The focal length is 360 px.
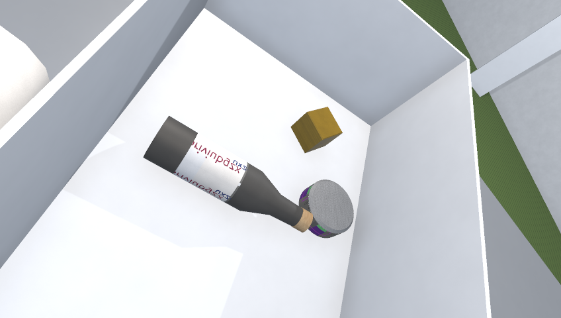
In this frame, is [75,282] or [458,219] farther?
[458,219]

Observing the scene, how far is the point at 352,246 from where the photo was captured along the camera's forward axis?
0.563m

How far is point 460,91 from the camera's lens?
1.764ft

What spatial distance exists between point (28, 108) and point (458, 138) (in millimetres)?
478

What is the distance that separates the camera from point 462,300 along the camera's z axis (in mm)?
357

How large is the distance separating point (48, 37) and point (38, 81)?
0.218 meters

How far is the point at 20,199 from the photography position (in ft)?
0.884

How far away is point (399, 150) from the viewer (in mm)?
595

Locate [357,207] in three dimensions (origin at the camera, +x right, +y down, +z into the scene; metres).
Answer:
(0.131, 0.083, 0.612)

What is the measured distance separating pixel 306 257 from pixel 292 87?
1.009 feet

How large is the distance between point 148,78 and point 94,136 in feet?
0.483

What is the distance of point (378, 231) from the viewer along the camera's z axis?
1.733 ft

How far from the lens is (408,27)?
554mm

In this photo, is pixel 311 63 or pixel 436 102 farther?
pixel 311 63

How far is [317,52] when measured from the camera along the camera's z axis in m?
0.631

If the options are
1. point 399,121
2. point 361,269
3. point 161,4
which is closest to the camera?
point 161,4

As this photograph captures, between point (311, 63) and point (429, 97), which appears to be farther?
point (311, 63)

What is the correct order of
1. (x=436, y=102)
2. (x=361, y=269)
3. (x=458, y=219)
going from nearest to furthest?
(x=458, y=219), (x=361, y=269), (x=436, y=102)

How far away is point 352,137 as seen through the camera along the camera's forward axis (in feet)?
2.249

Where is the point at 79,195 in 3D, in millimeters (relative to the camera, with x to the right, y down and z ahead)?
(-222, 40, 395)

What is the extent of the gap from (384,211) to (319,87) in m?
0.276

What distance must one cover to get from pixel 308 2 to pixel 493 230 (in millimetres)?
646

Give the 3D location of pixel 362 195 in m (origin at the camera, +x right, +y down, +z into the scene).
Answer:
(0.141, 0.062, 0.620)
